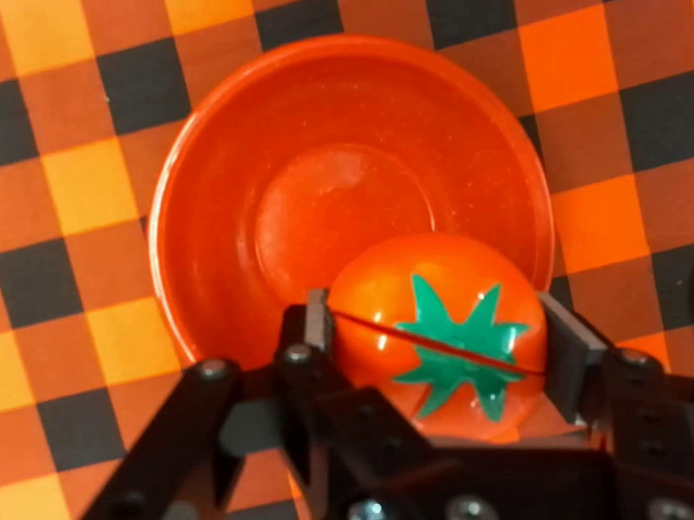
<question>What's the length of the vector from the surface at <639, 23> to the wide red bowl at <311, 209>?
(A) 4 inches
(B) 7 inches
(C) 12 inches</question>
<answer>B</answer>
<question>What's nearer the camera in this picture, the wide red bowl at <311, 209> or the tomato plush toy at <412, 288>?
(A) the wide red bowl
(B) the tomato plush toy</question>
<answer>B</answer>
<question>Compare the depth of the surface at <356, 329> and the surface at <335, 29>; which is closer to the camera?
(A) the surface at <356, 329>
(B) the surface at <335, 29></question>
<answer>A</answer>
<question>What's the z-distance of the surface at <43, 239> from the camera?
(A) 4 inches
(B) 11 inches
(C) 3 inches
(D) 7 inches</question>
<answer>B</answer>
